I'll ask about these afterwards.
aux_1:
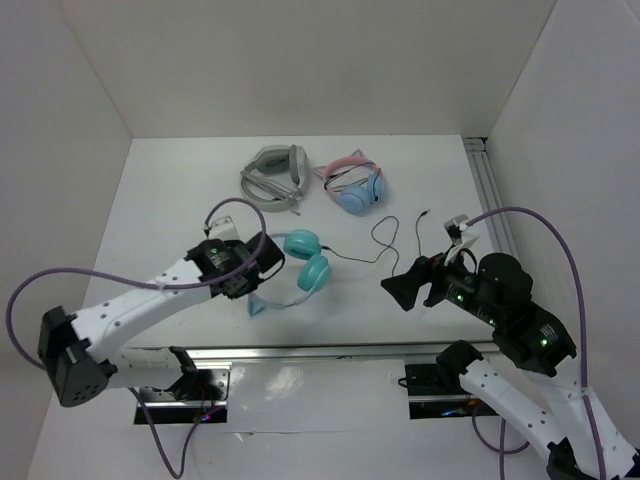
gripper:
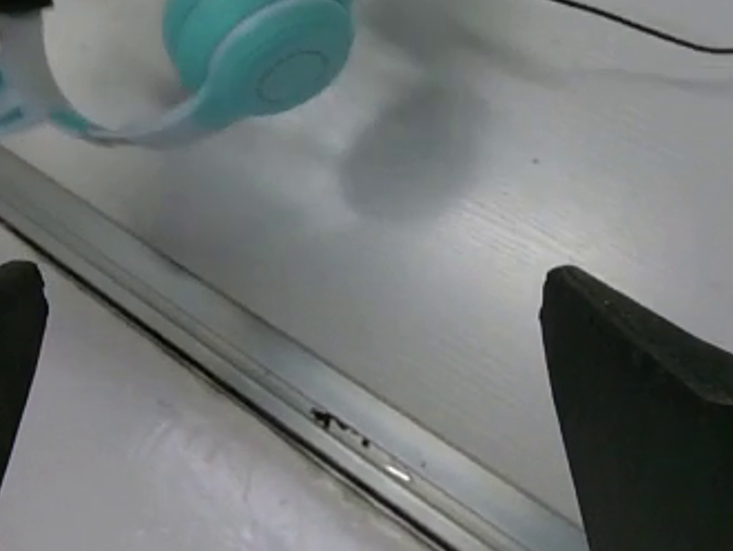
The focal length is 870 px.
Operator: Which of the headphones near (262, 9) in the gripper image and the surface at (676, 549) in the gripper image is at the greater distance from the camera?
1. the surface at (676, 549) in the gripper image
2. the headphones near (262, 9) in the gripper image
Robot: 2.
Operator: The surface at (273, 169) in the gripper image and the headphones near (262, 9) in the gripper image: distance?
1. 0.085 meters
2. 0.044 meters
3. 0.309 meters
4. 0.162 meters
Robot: 4.
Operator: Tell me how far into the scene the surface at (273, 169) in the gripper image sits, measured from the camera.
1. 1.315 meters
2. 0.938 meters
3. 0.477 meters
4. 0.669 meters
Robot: 3.
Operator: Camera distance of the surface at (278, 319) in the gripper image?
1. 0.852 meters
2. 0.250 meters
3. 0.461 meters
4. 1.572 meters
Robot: 3.
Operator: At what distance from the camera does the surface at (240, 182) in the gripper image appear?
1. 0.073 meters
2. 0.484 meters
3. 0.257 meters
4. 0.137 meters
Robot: 2.
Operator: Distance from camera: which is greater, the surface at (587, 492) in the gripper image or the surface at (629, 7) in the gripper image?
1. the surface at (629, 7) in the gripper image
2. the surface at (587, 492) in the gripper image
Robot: 1.
